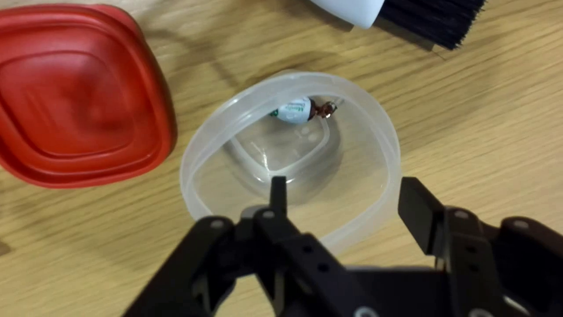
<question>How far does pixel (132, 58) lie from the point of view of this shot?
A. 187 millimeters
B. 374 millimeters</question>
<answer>A</answer>
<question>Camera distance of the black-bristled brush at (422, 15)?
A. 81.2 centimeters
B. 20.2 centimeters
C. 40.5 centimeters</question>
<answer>B</answer>
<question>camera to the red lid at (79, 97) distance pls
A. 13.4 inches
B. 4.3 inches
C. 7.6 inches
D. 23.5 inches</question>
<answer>C</answer>
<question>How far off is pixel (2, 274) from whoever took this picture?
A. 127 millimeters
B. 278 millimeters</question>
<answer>B</answer>
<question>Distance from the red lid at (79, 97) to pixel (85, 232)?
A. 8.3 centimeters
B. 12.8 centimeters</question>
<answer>B</answer>
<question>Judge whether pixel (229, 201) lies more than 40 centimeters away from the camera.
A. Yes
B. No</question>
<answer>B</answer>
